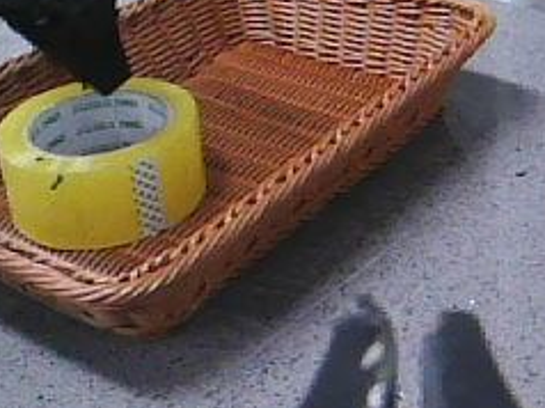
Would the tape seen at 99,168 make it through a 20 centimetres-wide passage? yes
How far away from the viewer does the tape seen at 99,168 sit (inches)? 22.9 inches
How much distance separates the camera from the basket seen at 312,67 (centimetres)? 77.9 centimetres
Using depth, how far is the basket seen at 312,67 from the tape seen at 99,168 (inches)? 8.9 inches
